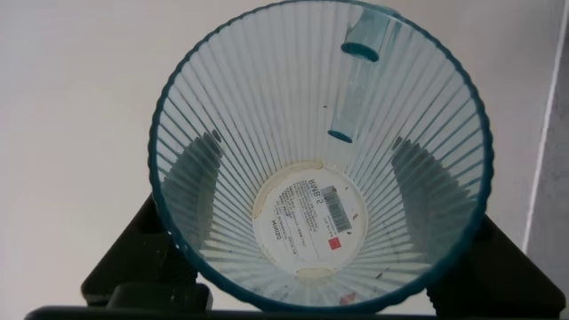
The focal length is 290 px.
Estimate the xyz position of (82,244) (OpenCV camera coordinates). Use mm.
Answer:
(-206, 90, 298)

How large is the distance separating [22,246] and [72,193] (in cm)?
7.9

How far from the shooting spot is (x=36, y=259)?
0.985 ft

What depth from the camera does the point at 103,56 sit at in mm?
287

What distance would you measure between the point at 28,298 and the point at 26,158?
14.9 centimetres

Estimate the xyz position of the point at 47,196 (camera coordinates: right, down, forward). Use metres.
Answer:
(-0.242, 0.040, 0.297)

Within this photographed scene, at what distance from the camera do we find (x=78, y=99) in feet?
0.95

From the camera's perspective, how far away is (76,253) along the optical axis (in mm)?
299

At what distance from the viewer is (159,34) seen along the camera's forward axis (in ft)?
0.93

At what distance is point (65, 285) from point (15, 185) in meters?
0.12

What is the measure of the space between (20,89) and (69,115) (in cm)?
5.6

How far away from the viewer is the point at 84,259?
0.30 meters

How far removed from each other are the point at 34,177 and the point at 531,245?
0.56m

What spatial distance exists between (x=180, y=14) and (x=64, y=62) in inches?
5.03

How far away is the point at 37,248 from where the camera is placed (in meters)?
0.30

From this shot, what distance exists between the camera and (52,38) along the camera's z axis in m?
0.29

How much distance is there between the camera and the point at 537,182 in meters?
0.30

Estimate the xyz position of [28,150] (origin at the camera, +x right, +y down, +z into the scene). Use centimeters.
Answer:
(-25.9, -0.9, 29.4)
